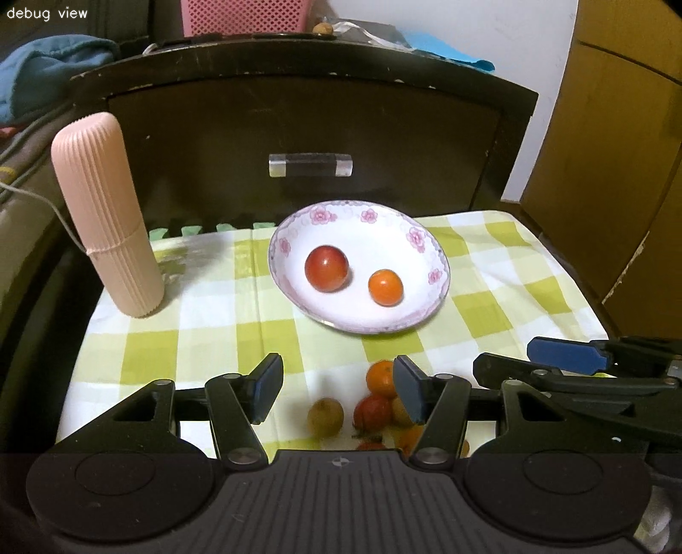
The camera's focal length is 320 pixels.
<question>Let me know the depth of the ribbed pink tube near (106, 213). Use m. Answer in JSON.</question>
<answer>{"value_m": 0.186}</answer>
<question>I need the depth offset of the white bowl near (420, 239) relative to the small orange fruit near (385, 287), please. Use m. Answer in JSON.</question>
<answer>{"value_m": 0.062}</answer>
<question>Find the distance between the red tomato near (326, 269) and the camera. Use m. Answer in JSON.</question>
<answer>{"value_m": 0.295}</answer>
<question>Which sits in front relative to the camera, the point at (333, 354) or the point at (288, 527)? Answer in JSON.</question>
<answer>{"value": "point at (288, 527)"}</answer>
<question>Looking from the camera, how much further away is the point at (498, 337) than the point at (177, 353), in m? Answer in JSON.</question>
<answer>{"value_m": 0.051}</answer>
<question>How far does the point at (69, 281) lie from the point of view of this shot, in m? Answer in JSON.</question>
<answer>{"value_m": 0.274}</answer>
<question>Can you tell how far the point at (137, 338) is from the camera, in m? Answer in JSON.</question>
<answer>{"value_m": 0.259}</answer>
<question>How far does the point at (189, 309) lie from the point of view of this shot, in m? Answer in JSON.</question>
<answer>{"value_m": 0.292}</answer>
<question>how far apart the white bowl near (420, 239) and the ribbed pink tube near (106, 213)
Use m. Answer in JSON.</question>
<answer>{"value_m": 0.317}</answer>
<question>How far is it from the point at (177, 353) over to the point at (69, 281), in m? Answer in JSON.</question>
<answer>{"value_m": 0.185}</answer>
